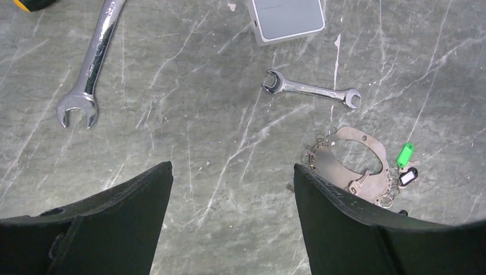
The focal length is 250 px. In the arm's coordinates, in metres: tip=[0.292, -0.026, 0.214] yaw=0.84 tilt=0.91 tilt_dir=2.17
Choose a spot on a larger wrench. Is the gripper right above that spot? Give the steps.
Larger wrench: at (91, 63)
Where the gripper would land: (195, 148)
Offset right in the picture ≈ -0.127 m
Offset up in the picture ≈ 0.106 m
Picture right, in the arm's axes = (cos(yaw), sin(yaw)) = (cos(0.84), sin(0.84)) = (0.667, 0.745)
Picture up, in the arm's axes = (-sin(yaw), cos(yaw)) = (-0.745, 0.667)
Move = offset right × picture right + offset up × picture up = -0.127 × (0.667, 0.745) + 0.106 × (-0.745, 0.667) = (-0.164, -0.024) m
Goal = tip + move = (0.292, -0.026) + (-0.164, -0.024) = (0.128, -0.050) m
Distance to move = √((-0.164)² + (-0.024)²) = 0.166 m
Lined up (within 0.02 m)? 0.166 ≥ 0.02, so no
